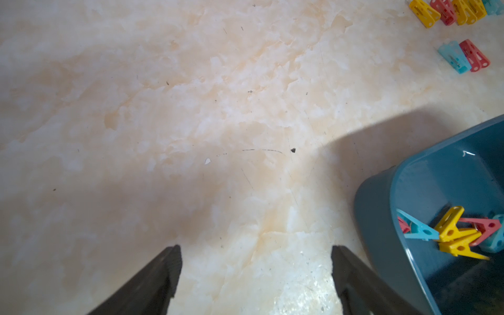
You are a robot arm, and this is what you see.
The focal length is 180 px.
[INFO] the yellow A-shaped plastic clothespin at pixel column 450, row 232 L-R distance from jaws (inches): right 9.2
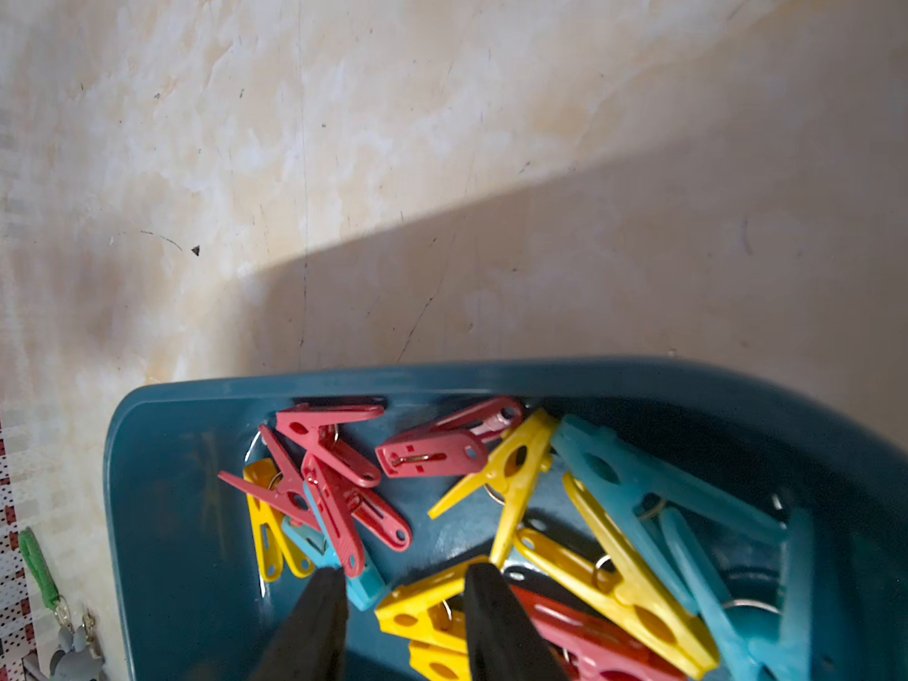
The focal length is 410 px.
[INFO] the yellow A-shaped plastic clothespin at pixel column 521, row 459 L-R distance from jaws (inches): right 1.6
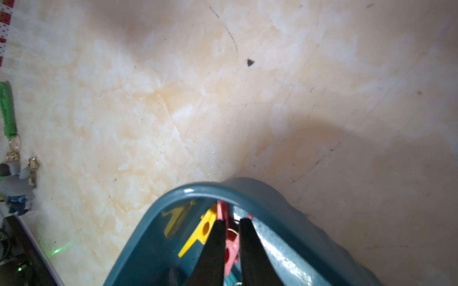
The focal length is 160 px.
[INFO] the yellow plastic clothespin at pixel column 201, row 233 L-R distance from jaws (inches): left 0.9
